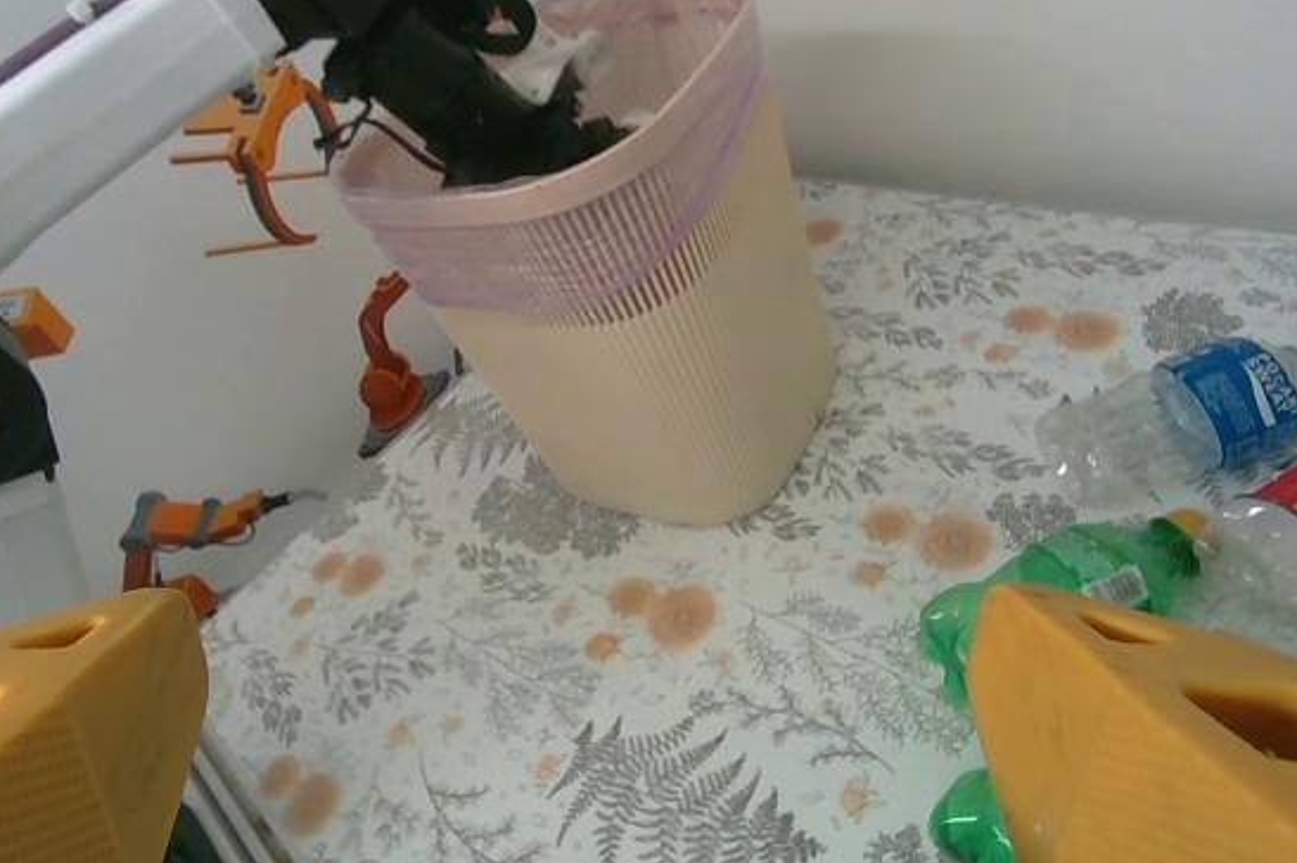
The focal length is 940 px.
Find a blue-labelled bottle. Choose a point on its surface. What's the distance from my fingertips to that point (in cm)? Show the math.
Where the fingertips would meet: pixel (586, 635), depth ~ 9.4 cm
Blue-labelled bottle: pixel (1224, 404), depth ~ 49.4 cm
Ahead = object depth - fingertip depth = 49.4 - 9.4 = 40.0 cm
Right of the fingertips ~ 34.3 cm
Down from the fingertips ~ 2.4 cm
Distance = sqrt(ahead**2 + right**2 + down**2) = sqrt(40.0**2 + 34.3**2 + 2.4**2) = 52.7 cm
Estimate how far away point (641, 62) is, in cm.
67.0
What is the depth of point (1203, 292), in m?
0.627
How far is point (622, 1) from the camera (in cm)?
64.7
